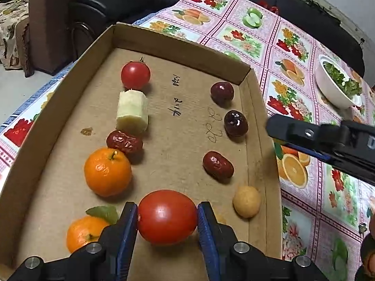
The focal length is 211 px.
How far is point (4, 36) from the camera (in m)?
1.00
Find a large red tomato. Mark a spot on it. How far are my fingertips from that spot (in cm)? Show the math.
Where the fingertips would meet: pixel (166, 208), depth ≈ 13.1 cm
Large red tomato: pixel (167, 216), depth ≈ 10.5 cm
Ahead = object depth − fingertip depth = 10.5 − 13.1 = -2.6 cm
Right of the fingertips ≈ 0.0 cm
Down from the fingertips ≈ -0.2 cm
Total distance = √(ahead² + right² + down²) = √((-2.6)² + 0.0² + (-0.2)²) = 2.6 cm
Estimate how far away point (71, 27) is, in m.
1.07
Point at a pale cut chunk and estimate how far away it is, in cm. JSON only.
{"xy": [132, 111], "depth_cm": 17.3}
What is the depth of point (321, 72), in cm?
33.7
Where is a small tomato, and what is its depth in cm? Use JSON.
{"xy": [135, 74], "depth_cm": 20.8}
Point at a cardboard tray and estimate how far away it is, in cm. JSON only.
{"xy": [48, 135], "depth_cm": 16.1}
